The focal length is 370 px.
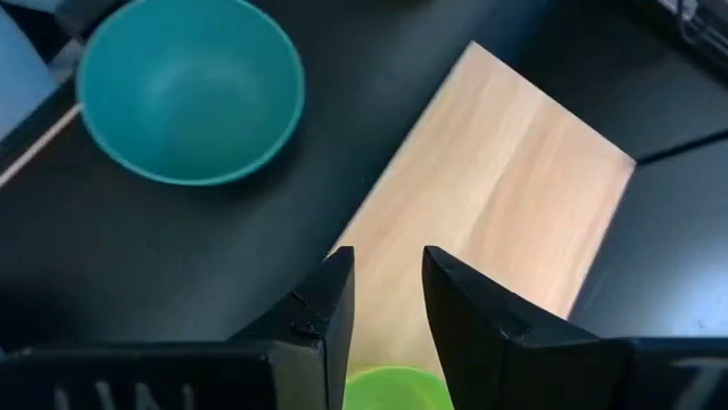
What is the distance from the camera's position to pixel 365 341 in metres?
0.276

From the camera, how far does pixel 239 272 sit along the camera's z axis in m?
0.310

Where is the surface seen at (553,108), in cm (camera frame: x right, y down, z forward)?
(18.7, -9.2, 35.7)

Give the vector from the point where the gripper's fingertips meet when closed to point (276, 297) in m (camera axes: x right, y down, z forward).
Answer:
(-0.080, 0.060, 0.201)

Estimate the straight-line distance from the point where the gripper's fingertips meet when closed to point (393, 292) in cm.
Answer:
18.6

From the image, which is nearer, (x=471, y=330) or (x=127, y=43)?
(x=471, y=330)

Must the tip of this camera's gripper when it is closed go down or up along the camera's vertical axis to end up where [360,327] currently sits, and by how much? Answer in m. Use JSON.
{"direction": "down", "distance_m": 0.074}

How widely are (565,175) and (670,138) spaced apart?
0.192m

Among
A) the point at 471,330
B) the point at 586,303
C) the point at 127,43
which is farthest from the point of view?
the point at 586,303

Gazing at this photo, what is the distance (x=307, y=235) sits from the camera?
32.6 cm

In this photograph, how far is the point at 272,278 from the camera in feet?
1.028

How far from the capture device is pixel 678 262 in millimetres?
393

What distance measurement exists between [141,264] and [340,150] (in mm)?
193

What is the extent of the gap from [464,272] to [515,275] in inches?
10.06

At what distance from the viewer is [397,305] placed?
0.938 ft

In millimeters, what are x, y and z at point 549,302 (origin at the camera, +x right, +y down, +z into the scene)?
(162, 84, 315)

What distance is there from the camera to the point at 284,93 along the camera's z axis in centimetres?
30.4

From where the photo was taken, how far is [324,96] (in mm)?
356

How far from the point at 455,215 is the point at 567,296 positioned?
122 mm

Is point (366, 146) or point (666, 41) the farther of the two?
point (666, 41)

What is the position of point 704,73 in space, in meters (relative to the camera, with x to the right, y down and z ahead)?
(0.427, -0.161, 0.456)

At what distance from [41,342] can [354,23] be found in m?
0.384

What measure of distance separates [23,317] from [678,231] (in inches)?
24.29

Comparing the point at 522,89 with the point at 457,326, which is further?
the point at 522,89

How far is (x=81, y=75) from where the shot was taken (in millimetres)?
248

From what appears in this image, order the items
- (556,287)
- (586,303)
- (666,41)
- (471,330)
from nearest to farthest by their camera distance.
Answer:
(471,330) < (556,287) < (586,303) < (666,41)

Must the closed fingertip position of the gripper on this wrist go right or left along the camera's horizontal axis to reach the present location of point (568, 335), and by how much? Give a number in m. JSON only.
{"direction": "right", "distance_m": 0.023}
